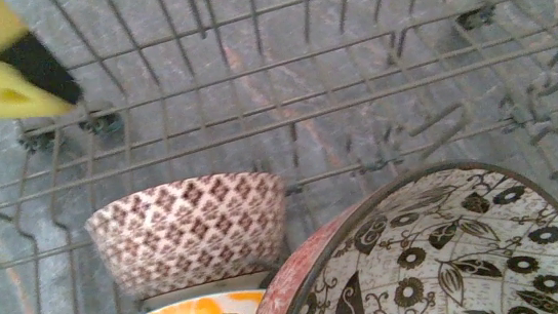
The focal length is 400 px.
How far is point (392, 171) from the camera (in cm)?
31.9
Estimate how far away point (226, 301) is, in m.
0.17
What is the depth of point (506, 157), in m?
0.32
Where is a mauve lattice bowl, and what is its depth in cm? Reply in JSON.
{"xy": [192, 232], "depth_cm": 18.6}
